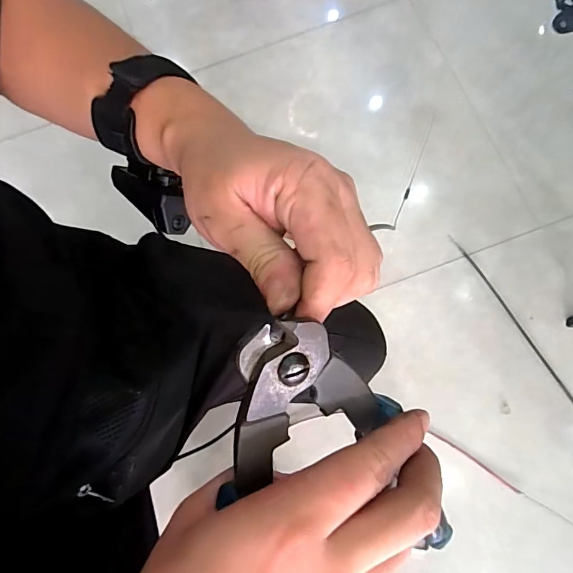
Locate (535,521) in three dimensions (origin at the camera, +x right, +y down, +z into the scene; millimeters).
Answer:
(387, 366, 611)

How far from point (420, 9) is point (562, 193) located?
504 millimetres

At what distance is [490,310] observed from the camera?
0.724 meters

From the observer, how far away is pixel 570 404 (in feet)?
2.164

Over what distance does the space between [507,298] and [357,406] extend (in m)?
0.653

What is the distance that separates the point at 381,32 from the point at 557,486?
0.950 m

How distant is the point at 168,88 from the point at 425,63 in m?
0.831

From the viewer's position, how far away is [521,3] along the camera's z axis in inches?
35.58

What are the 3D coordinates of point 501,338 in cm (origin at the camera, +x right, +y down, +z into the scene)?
(37.1, 9.1, 70.4)

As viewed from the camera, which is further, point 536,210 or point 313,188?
point 536,210

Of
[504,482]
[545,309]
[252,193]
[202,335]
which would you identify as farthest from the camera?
[545,309]

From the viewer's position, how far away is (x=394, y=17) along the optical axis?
3.106 ft

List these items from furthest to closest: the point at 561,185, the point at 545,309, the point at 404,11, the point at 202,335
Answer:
the point at 404,11, the point at 561,185, the point at 545,309, the point at 202,335

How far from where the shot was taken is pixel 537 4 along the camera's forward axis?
89.9 cm

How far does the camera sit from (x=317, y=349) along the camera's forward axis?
0.166 metres

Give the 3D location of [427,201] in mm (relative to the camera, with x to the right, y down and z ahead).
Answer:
(270, -161, 802)

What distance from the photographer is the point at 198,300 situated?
462 mm

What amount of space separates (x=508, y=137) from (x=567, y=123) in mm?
114

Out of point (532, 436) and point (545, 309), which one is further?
point (545, 309)

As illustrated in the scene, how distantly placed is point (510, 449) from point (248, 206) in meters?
0.662

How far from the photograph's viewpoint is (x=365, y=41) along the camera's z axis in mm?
948

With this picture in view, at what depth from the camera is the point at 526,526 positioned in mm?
612

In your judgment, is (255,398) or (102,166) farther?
(102,166)
